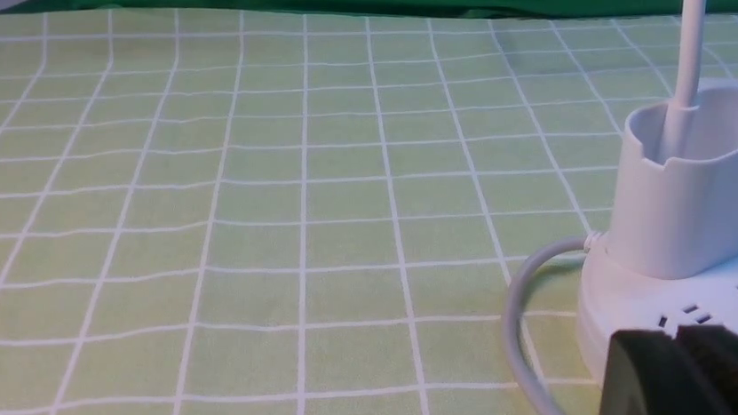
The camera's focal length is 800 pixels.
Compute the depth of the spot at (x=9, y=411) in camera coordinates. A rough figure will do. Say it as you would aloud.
three hundred twenty-three millimetres
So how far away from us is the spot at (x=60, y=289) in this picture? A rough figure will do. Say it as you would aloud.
three hundred eighty-five millimetres
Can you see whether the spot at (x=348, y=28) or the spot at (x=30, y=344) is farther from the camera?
the spot at (x=348, y=28)
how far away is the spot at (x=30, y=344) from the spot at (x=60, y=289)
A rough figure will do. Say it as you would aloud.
thirty-seven millimetres
